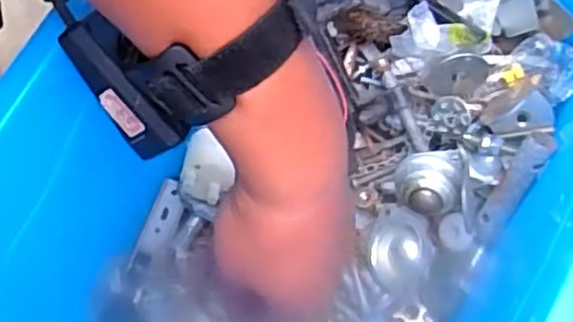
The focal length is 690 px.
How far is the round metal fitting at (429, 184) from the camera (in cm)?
47.7
